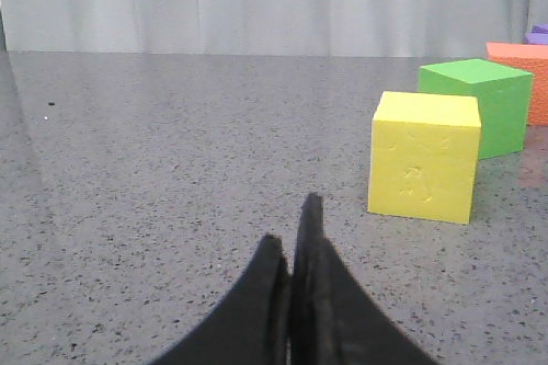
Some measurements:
A speaker who always confuses left and right asks for 'the left one' of the orange cube at pixel x=539, y=59 and the yellow cube at pixel x=425, y=134 in this picture. Which do they actually want, the yellow cube at pixel x=425, y=134 or the orange cube at pixel x=539, y=59? Format: JSON

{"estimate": "the orange cube"}

Which side of the yellow cube at pixel x=425, y=134, left or right, should a spoon go if it must sit between the yellow cube at pixel x=425, y=134 and the orange cube at pixel x=539, y=59 in the picture? Format: JSON

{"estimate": "right"}

A time-of-flight sensor at the camera times light round trips. Which gives the longer round trip: the orange cube at pixel x=539, y=59 or the yellow cube at pixel x=425, y=134? Format: JSON

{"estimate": "the orange cube"}

